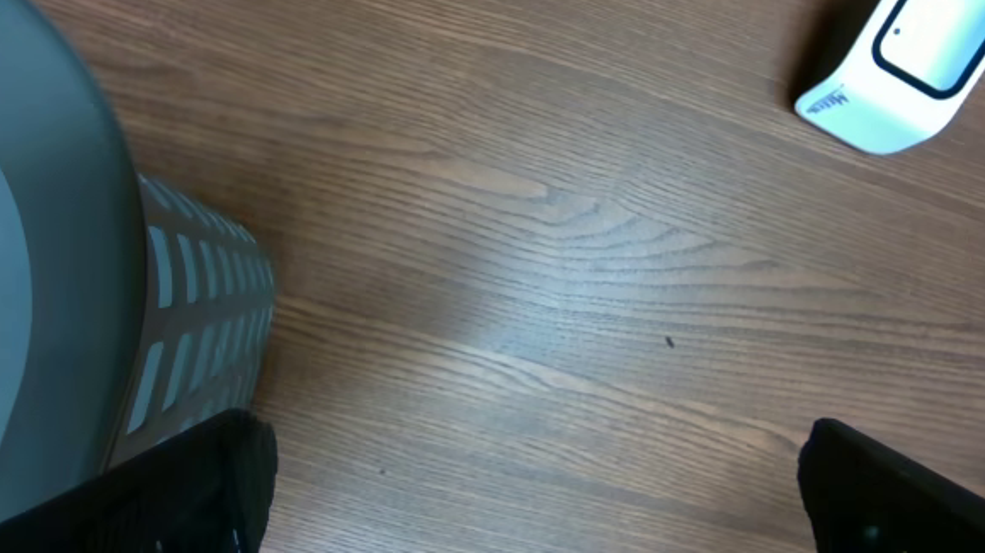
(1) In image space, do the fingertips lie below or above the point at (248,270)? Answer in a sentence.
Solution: The fingertips appear below the point at (248,270) in the 2D image.
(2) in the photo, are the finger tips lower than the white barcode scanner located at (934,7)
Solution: Yes.
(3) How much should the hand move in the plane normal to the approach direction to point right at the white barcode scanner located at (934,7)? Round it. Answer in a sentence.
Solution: The alignment correction needed for the white barcode scanner located at (934,7) in the end effector's frame is 0.26 m to the right and 0.06 m up.
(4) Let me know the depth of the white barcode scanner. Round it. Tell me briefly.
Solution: Maybe 0.36 m.
